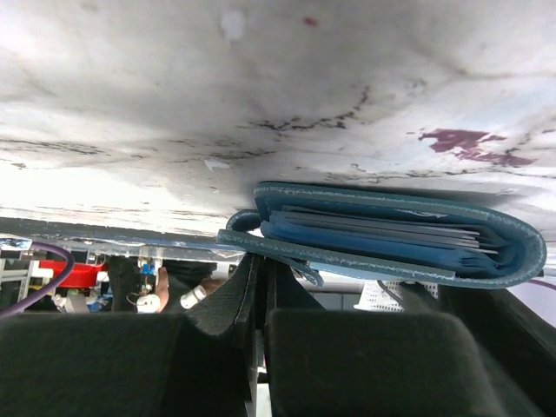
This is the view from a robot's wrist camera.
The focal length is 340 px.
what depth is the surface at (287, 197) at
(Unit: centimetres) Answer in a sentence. The estimated depth of the surface at (287, 197) from the camera is 8.3 cm.
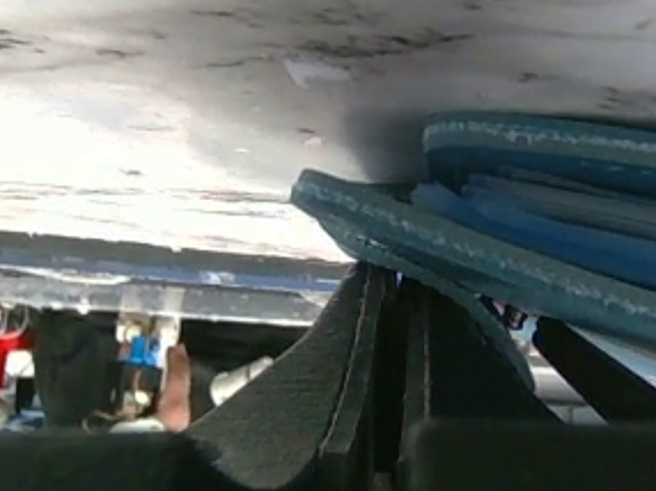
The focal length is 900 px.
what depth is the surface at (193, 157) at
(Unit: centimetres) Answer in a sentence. The estimated depth of the surface at (193, 157) from the camera is 12.2 cm.
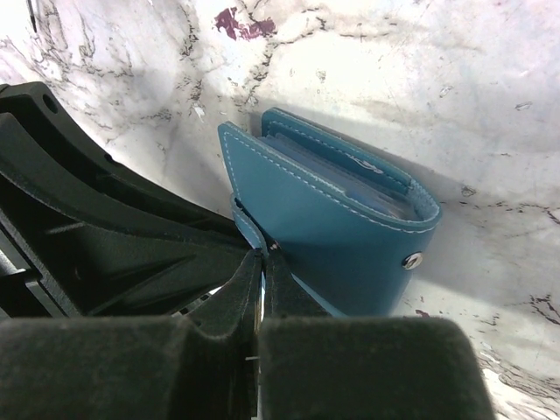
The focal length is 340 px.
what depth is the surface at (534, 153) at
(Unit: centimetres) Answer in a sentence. The estimated depth of the surface at (534, 153) from the camera is 8.1 cm.
